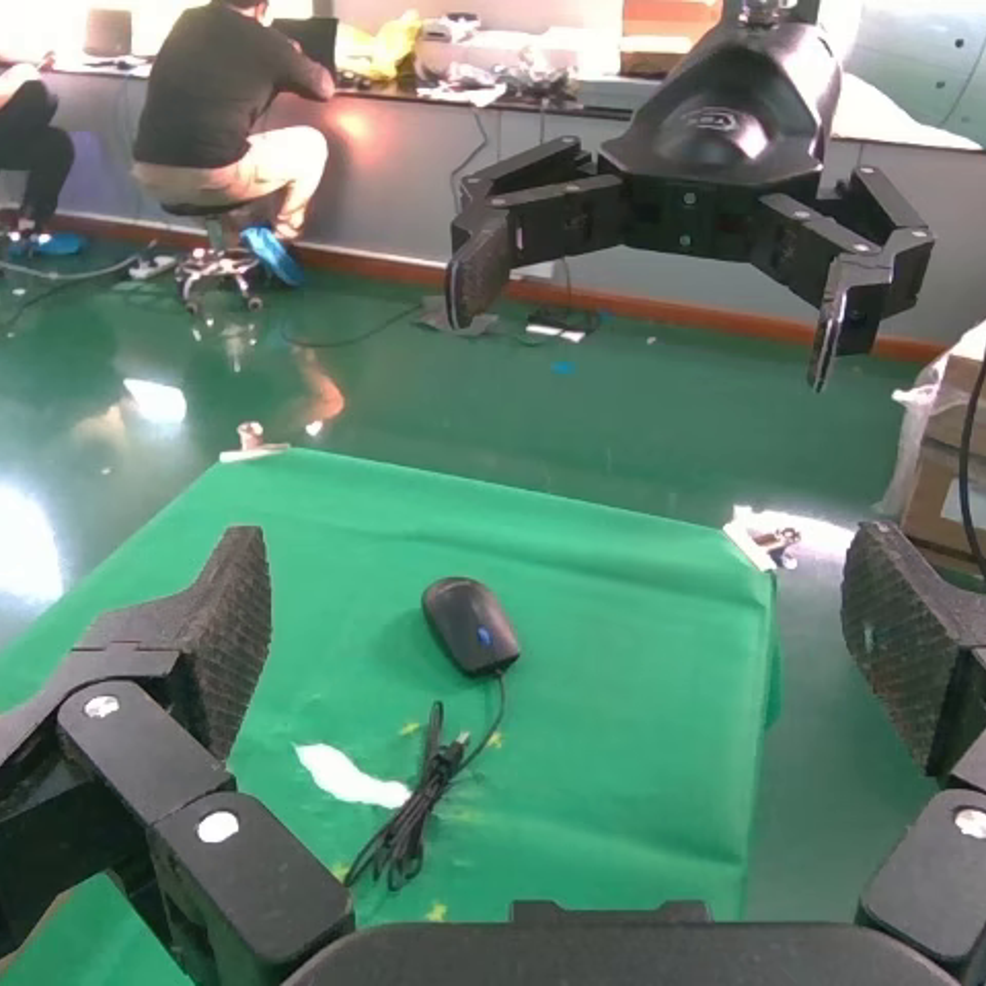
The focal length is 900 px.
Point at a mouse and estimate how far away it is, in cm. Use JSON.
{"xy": [461, 607], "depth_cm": 73.9}
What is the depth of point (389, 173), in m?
3.685
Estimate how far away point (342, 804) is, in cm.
59.9
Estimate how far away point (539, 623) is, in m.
0.761
